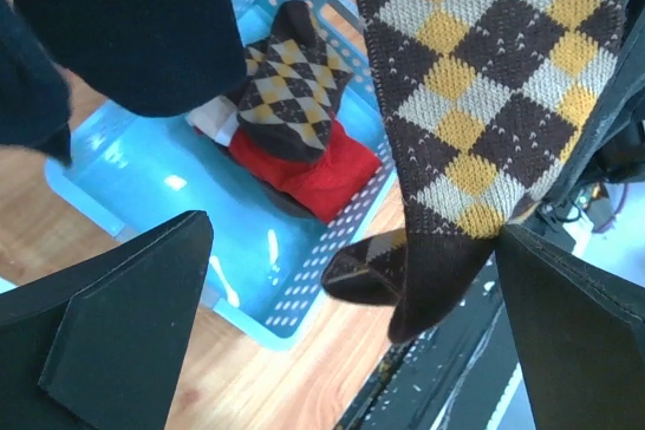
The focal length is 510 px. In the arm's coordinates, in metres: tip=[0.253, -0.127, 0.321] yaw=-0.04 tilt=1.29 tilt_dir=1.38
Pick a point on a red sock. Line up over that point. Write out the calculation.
Red sock: at (324, 183)
Going straight down, the gripper lands at: (170, 309)
Offset right in the picture: about 0.104 m
Offset up in the picture: about 0.108 m
Picture right, in the arm's axes = (cos(yaw), sin(yaw)) = (cos(-0.04), sin(-0.04)) = (0.999, -0.040)
Picture up, in the arm's axes = (-sin(yaw), cos(yaw)) = (0.040, 0.999)
Move = offset right * picture right + offset up * picture up = 0.104 * (0.999, -0.040) + 0.108 * (0.040, 0.999) = (0.108, 0.104) m
Goal = tip + move = (0.253, -0.127) + (0.108, 0.104) = (0.361, -0.023) m
Distance to move = sqrt(0.108^2 + 0.104^2) = 0.150 m
Lined up before the move (within 0.02 m)? 0.150 >= 0.02, so no
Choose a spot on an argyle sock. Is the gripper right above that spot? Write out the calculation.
Argyle sock: at (290, 104)
Going straight down, the gripper lands at: (170, 309)
Offset right in the picture: about 0.061 m
Offset up in the picture: about 0.167 m
Picture right, in the arm's axes = (cos(yaw), sin(yaw)) = (cos(-0.04), sin(-0.04)) = (0.999, -0.040)
Picture up, in the arm's axes = (-sin(yaw), cos(yaw)) = (0.040, 0.999)
Move = offset right * picture right + offset up * picture up = 0.061 * (0.999, -0.040) + 0.167 * (0.040, 0.999) = (0.068, 0.164) m
Goal = tip + move = (0.253, -0.127) + (0.068, 0.164) = (0.321, 0.037) m
Distance to move = sqrt(0.068^2 + 0.164^2) = 0.178 m
Lined up (within 0.02 m)? 0.178 >= 0.02, so no
